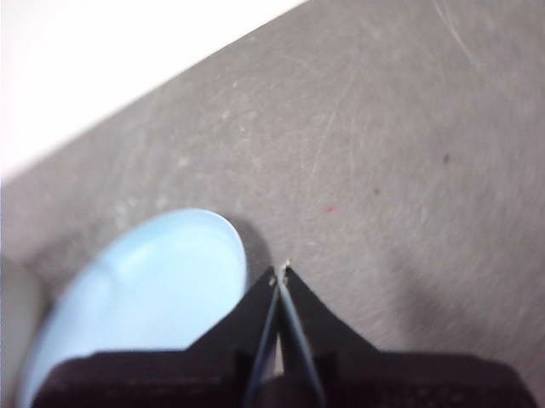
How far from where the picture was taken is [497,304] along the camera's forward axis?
195 millimetres

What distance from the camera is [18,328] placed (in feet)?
1.029

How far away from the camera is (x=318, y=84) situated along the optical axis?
17.47 inches

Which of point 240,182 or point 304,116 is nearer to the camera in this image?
point 240,182

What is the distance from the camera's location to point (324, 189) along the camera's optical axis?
1.036ft

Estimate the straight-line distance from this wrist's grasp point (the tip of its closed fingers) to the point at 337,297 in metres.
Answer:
0.120

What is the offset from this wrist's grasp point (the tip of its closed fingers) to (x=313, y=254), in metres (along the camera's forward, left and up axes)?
(0.141, -0.025, -0.011)

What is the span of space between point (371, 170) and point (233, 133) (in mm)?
212

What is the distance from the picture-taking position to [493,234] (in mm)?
221

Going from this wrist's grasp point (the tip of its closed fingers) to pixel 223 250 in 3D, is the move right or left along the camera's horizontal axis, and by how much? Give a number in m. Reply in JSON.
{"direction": "left", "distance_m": 0.045}

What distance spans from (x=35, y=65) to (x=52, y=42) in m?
0.060

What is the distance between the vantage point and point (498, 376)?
54 mm

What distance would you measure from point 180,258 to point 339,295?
0.514 feet

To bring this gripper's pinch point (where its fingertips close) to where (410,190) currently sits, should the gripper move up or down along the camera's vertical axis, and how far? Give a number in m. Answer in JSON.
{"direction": "up", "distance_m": 0.034}

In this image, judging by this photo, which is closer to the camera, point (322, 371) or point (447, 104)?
point (322, 371)

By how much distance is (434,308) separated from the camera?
0.685 ft

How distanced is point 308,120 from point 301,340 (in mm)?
337

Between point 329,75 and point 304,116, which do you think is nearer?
point 304,116

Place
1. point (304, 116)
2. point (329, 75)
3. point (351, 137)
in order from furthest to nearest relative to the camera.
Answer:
point (329, 75) > point (304, 116) > point (351, 137)

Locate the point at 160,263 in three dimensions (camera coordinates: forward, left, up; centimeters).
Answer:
(34.6, 10.7, -5.4)

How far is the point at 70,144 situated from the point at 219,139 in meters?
0.465

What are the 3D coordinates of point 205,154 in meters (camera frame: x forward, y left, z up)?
(0.462, 0.089, 0.059)

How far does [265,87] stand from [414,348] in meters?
0.395

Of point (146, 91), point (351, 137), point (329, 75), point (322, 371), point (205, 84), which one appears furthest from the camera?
point (146, 91)

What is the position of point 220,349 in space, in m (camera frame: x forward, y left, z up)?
(0.075, 0.011, -0.029)

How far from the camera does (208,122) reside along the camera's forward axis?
1.703 feet

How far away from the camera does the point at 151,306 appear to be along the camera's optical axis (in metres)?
0.316
